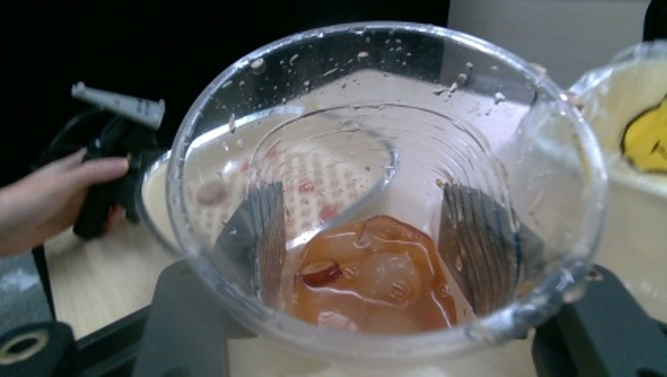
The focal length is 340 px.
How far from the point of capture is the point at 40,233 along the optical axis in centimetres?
33.3

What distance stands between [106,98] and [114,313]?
0.197m

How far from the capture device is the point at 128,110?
12.63 inches

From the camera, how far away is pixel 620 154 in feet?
0.861

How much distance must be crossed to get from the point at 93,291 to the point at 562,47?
1.713 m

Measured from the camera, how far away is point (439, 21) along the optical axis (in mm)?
1330

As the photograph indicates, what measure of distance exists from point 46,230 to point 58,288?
5.9 centimetres

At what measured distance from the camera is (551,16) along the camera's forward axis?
1.339m

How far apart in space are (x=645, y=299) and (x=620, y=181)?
9.3cm

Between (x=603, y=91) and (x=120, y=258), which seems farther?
(x=120, y=258)

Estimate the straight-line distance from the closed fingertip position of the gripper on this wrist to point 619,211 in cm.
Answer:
27.6

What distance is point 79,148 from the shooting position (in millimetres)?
334

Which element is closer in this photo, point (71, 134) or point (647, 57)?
point (647, 57)

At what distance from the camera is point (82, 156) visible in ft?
1.063

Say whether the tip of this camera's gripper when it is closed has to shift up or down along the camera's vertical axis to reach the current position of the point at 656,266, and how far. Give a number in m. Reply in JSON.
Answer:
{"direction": "down", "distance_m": 0.054}

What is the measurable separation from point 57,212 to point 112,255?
0.068 meters

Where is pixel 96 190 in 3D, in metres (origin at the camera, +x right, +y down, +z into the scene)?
(-0.237, 0.003, 0.340)

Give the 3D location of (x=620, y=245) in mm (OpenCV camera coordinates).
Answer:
(238, 48, 281)

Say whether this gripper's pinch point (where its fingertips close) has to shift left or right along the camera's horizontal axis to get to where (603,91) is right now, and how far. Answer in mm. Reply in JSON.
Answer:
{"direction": "right", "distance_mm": 184}

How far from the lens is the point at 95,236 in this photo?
381mm

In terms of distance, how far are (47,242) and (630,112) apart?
1.896ft

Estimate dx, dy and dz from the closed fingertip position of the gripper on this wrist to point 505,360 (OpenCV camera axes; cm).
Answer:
(10.9, 11.2, 12.0)

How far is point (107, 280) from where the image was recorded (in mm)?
339

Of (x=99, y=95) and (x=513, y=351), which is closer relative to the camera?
(x=513, y=351)

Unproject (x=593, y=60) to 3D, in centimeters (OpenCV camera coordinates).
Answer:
(103.4, -50.7, 134.5)
